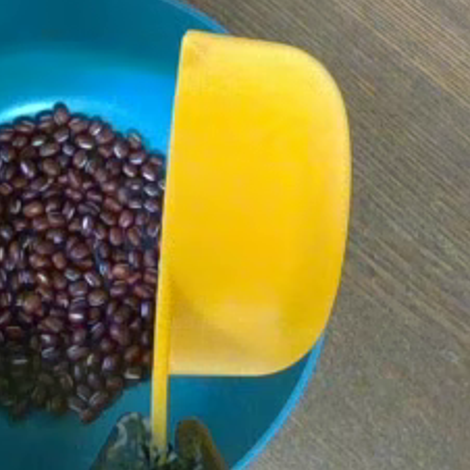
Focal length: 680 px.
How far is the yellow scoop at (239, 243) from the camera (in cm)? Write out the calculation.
Real size ≈ 2.8 cm
Edge pixels: (163, 237), (341, 252)
Size in pixels = √((341 - 163)² + (252 - 237)²) = 179 px
Depth = focal length · real size / size in pixels = 680 · 2.8 / 179 = 10.6 cm
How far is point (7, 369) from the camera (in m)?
0.24
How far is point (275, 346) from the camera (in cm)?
10.5
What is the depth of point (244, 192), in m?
0.10
